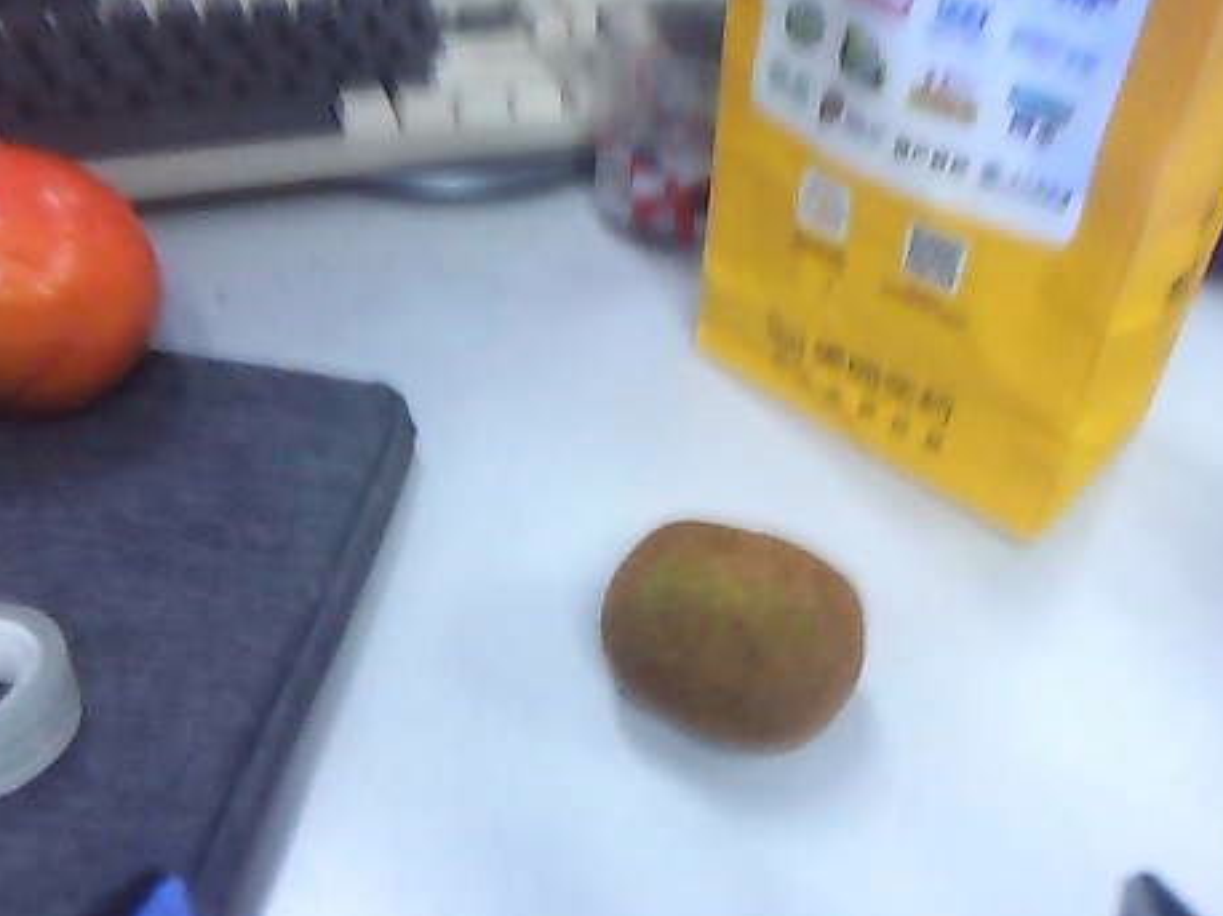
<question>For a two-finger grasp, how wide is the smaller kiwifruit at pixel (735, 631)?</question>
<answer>2.7 in</answer>
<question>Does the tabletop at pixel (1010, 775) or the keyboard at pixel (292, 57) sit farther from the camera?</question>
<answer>the keyboard</answer>
